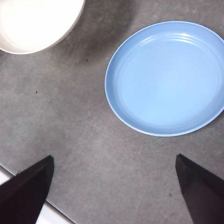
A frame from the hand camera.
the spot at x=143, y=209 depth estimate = 12 inches.
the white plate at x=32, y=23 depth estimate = 15 inches.
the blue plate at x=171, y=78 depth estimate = 14 inches.
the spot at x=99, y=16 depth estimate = 18 inches.
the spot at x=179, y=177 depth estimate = 5 inches.
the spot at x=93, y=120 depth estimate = 15 inches.
